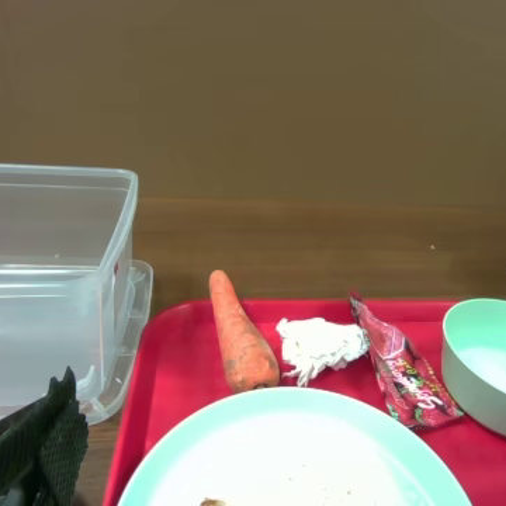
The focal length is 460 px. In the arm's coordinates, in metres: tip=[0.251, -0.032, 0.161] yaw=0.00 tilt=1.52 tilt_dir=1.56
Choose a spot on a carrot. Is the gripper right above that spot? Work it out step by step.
Carrot: at (248, 356)
Spot straight below the gripper: below the picture
Gap right in the picture ≈ -0.020 m
Gap up in the picture ≈ 0.173 m
Picture right, in the arm's axes = (cos(yaw), sin(yaw)) = (cos(0.00), sin(0.00)) = (1.000, 0.000)
Picture up, in the arm's axes = (-sin(yaw), cos(yaw)) = (0.000, 1.000)
Move = gap right * picture right + gap up * picture up = -0.020 * (1.000, 0.000) + 0.173 * (0.000, 1.000) = (-0.020, 0.173) m
Goal = tip + move = (0.251, -0.032) + (-0.020, 0.173) = (0.231, 0.141) m
Distance to move = sqrt((-0.020)^2 + 0.173^2) = 0.174 m
Lined up (within 0.02 m)? 0.174 >= 0.02, so no
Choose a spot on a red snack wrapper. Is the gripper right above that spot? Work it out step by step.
Red snack wrapper: at (422, 406)
Spot straight below the gripper: below the picture
Gap right in the picture ≈ 0.106 m
Gap up in the picture ≈ 0.164 m
Picture right, in the arm's axes = (cos(yaw), sin(yaw)) = (cos(0.00), sin(0.00)) = (1.000, 0.000)
Picture up, in the arm's axes = (-sin(yaw), cos(yaw)) = (0.000, 1.000)
Move = gap right * picture right + gap up * picture up = 0.106 * (1.000, 0.000) + 0.164 * (0.000, 1.000) = (0.106, 0.164) m
Goal = tip + move = (0.251, -0.032) + (0.106, 0.164) = (0.357, 0.132) m
Distance to move = sqrt(0.106^2 + 0.164^2) = 0.195 m
Lined up (within 0.02 m)? 0.195 >= 0.02, so no
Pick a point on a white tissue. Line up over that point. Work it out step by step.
White tissue: at (322, 343)
Spot straight below the gripper: below the picture
Gap right in the picture ≈ 0.032 m
Gap up in the picture ≈ 0.197 m
Picture right, in the arm's axes = (cos(yaw), sin(yaw)) = (cos(0.00), sin(0.00)) = (1.000, 0.000)
Picture up, in the arm's axes = (-sin(yaw), cos(yaw)) = (0.000, 1.000)
Move = gap right * picture right + gap up * picture up = 0.032 * (1.000, 0.000) + 0.197 * (0.000, 1.000) = (0.032, 0.197) m
Goal = tip + move = (0.251, -0.032) + (0.032, 0.197) = (0.283, 0.165) m
Distance to move = sqrt(0.032^2 + 0.197^2) = 0.200 m
Already lined up (within 0.02 m)? 0.200 >= 0.02, so no
